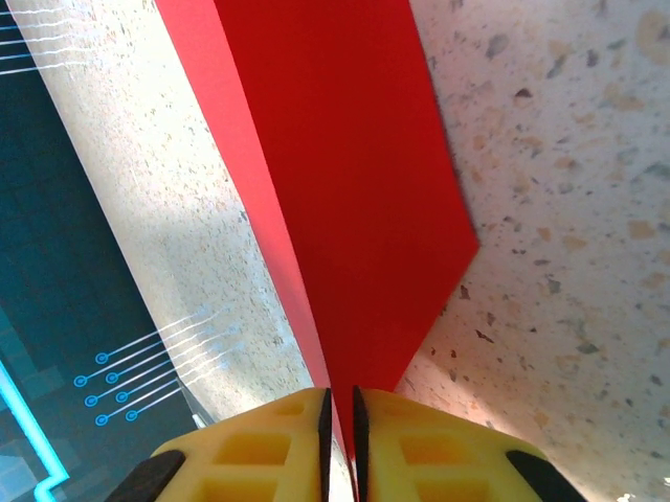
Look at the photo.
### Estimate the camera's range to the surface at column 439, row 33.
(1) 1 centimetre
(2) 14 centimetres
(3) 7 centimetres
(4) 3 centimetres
3

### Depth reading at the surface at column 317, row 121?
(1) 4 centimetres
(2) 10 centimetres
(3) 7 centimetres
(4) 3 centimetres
3

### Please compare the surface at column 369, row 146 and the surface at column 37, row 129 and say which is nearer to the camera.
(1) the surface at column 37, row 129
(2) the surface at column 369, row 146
2

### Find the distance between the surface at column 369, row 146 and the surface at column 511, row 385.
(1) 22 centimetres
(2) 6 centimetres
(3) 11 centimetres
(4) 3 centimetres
2

